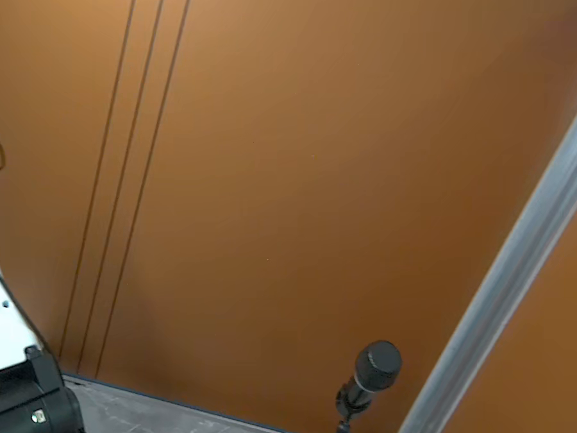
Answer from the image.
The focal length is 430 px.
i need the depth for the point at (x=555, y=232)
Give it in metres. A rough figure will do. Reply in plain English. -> The point at (x=555, y=232) is at a depth of 0.75 m.
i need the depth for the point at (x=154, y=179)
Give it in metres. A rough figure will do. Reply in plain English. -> The point at (x=154, y=179) is at a depth of 0.67 m.
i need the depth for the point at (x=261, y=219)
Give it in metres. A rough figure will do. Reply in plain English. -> The point at (x=261, y=219) is at a depth of 0.71 m.
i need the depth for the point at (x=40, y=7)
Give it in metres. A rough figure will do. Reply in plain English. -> The point at (x=40, y=7) is at a depth of 0.56 m.
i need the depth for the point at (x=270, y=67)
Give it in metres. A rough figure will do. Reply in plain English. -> The point at (x=270, y=67) is at a depth of 0.64 m.
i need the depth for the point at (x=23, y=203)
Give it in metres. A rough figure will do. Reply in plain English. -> The point at (x=23, y=203) is at a depth of 0.65 m.
